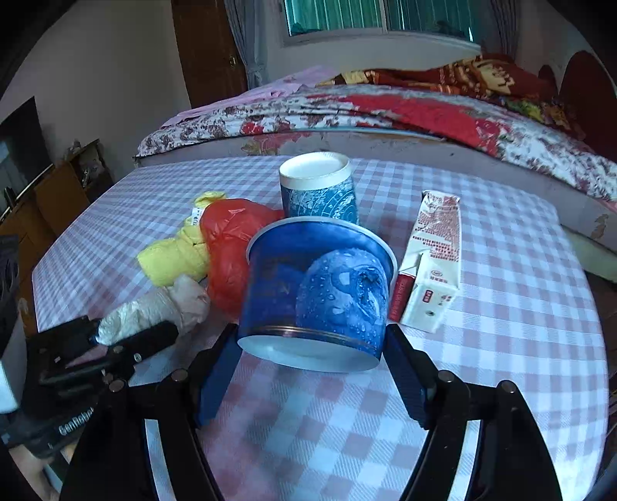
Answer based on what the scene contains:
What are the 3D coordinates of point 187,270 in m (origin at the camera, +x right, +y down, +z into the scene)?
(-0.109, 0.004, 0.190)

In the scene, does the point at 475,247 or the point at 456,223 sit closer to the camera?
the point at 456,223

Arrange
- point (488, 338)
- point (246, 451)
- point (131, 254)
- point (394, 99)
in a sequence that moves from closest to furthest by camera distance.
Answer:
point (246, 451) → point (488, 338) → point (131, 254) → point (394, 99)

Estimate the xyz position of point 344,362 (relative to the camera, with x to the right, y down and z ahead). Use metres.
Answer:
(0.017, 0.047, 0.107)

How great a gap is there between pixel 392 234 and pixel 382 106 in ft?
1.032

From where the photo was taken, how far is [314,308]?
8.5cm

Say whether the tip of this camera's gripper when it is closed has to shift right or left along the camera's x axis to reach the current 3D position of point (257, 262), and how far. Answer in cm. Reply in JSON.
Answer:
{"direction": "left", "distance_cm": 2.5}

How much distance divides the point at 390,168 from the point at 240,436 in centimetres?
36.9

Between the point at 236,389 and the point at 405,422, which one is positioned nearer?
the point at 405,422

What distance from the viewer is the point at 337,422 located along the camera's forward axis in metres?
0.115

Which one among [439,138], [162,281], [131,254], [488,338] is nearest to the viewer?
[488,338]

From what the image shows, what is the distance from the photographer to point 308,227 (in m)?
0.101

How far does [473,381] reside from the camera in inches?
4.44

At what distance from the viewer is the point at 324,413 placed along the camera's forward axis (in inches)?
4.75

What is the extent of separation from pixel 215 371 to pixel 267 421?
2.76 inches

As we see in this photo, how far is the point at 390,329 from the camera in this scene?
0.324ft

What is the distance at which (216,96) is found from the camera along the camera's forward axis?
1761 millimetres

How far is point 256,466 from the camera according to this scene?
9.9cm

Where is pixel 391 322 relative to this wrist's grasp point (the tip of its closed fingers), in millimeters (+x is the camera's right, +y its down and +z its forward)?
(56, 3, 27)

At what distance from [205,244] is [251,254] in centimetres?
10.4

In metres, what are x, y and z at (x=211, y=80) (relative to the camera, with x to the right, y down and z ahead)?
(-0.975, -1.815, 1.642)

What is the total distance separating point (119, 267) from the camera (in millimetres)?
253

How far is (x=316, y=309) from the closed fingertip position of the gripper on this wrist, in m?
0.049

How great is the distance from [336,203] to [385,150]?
1.007 feet

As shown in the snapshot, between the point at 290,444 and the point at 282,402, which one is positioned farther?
the point at 282,402

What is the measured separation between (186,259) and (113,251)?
231 mm

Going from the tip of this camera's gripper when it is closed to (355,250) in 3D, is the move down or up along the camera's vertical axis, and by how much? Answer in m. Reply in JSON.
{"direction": "up", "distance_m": 0.043}
